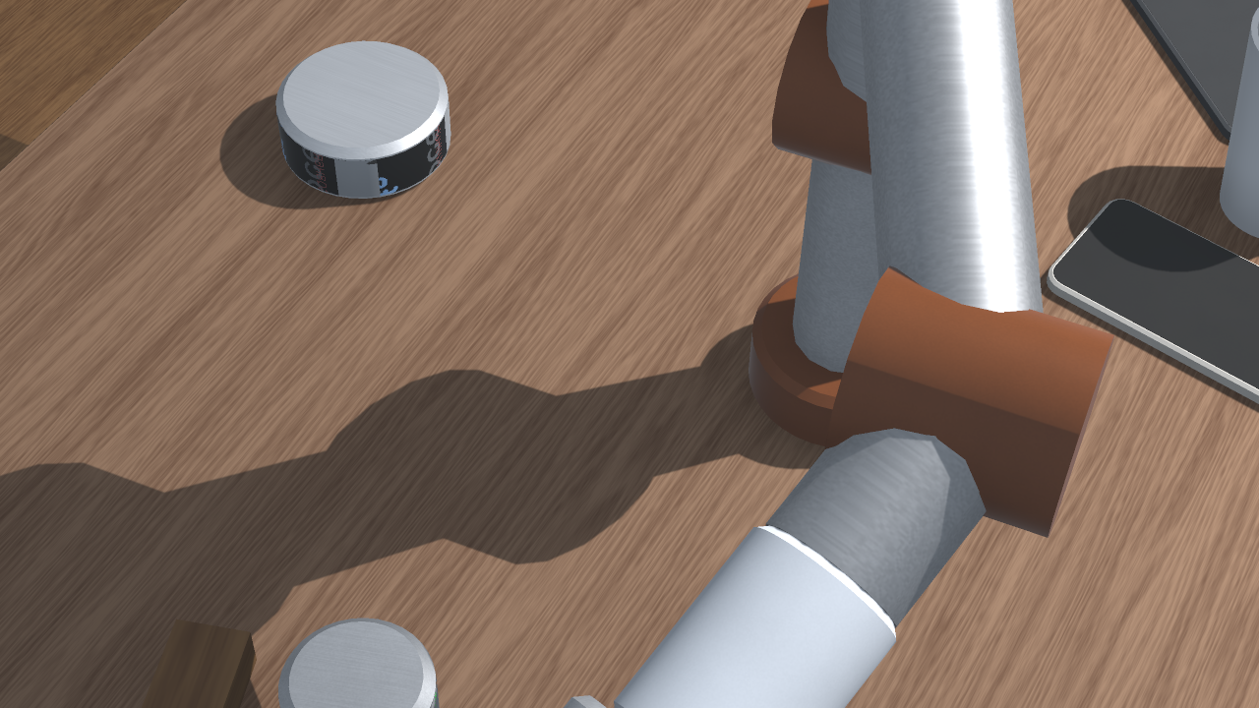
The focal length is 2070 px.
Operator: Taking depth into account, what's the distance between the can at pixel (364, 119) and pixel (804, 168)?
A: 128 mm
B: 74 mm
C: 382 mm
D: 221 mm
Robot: D: 221 mm
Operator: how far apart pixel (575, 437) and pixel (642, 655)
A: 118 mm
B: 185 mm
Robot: A: 118 mm
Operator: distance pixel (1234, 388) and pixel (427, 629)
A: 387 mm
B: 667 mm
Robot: A: 387 mm
